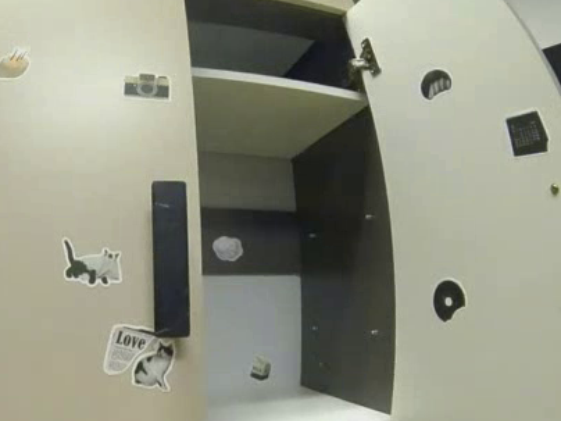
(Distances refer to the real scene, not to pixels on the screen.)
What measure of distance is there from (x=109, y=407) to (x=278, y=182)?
21.77 inches

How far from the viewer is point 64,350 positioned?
12.64 inches

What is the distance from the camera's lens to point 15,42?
384 millimetres

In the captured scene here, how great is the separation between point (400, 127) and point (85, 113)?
13.45 inches

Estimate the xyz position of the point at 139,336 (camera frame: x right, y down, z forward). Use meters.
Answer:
(-0.119, 0.123, 0.352)

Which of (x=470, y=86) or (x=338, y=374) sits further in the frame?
(x=338, y=374)

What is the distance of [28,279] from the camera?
32.5 cm

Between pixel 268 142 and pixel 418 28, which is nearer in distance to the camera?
pixel 418 28

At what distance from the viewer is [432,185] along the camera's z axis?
0.45 meters

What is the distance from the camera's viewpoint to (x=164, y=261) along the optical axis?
0.35 metres

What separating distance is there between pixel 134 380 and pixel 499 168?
1.281ft

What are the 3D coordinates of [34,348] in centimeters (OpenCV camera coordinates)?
(-20.3, 12.7, 31.0)

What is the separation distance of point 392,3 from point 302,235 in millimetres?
458

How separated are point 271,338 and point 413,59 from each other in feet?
1.77

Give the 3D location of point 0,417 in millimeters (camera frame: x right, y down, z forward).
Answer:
(-230, 196, 280)

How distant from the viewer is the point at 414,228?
47.9cm

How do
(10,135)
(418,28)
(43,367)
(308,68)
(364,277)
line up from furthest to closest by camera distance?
(308,68) > (364,277) > (418,28) > (10,135) > (43,367)

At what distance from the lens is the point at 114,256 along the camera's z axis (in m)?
0.36

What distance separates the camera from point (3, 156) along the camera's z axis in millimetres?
345

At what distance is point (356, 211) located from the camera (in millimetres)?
615

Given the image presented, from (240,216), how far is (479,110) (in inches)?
18.48

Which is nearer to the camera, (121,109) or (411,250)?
(121,109)

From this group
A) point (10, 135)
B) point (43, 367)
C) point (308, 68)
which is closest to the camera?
point (43, 367)
